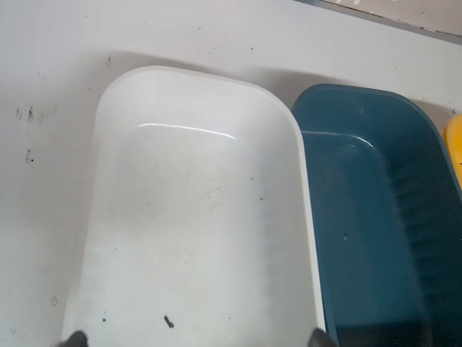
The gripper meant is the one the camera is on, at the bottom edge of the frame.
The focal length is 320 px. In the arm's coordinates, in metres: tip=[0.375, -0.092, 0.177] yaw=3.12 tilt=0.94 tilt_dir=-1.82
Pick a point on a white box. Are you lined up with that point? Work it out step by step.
White box: at (187, 207)
Spot straight below the gripper: (132, 331)
Error right in the picture ≈ 0.040 m
Error up in the picture ≈ 0.093 m
Picture right, in the arm's axes = (cos(yaw), sin(yaw)) = (cos(3.12), sin(3.12)) = (-1.000, 0.022)
Picture up, in the arm's axes = (-sin(yaw), cos(yaw)) = (-0.022, -1.000)
Move = error right × picture right + error up × picture up = 0.040 × (-1.000, 0.022) + 0.093 × (-0.022, -1.000) = (-0.042, -0.092) m
Goal = tip + move = (0.375, -0.092) + (-0.042, -0.092) = (0.333, -0.184) m
Length of the move = √((-0.042)² + (-0.092)²) = 0.101 m
Lined up (within 0.02 m)? 0.101 ≥ 0.02, so no
